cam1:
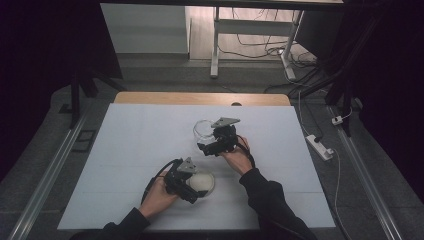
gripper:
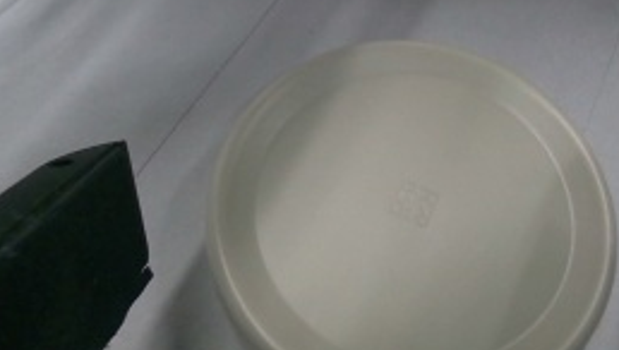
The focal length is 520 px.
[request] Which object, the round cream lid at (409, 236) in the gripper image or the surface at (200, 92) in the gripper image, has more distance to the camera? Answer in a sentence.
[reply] That's the surface at (200, 92) in the gripper image.
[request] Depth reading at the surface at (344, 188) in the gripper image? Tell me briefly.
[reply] Approximately 0.106 m.
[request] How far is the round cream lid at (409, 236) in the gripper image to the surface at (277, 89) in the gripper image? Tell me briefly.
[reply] Straight line: 0.043 m.
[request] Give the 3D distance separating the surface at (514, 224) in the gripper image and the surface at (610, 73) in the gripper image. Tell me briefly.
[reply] 0.074 m
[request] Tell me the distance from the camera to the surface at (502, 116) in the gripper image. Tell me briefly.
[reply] Maybe 0.114 m.
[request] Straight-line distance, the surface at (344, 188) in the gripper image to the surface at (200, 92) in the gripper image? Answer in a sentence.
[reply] The distance is about 0.055 m.
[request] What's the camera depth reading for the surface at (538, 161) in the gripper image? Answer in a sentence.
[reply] It's roughly 0.108 m from the lens.
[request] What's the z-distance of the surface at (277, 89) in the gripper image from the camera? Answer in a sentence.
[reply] It's roughly 0.117 m from the lens.
